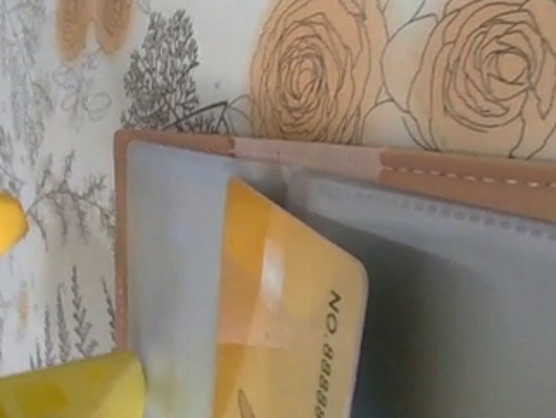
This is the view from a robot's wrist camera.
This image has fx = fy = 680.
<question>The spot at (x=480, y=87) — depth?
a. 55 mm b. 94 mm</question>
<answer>b.</answer>
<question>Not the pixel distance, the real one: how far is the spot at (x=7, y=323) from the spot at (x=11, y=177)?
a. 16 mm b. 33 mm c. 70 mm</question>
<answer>c.</answer>
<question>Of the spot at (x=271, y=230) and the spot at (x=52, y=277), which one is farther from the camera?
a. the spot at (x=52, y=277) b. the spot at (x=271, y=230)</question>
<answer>a.</answer>
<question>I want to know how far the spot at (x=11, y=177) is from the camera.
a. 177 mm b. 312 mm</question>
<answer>b.</answer>
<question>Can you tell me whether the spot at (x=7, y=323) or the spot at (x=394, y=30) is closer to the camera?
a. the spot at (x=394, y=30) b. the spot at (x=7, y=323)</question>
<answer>a.</answer>
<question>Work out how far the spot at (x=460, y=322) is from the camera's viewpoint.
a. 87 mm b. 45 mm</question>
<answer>a.</answer>
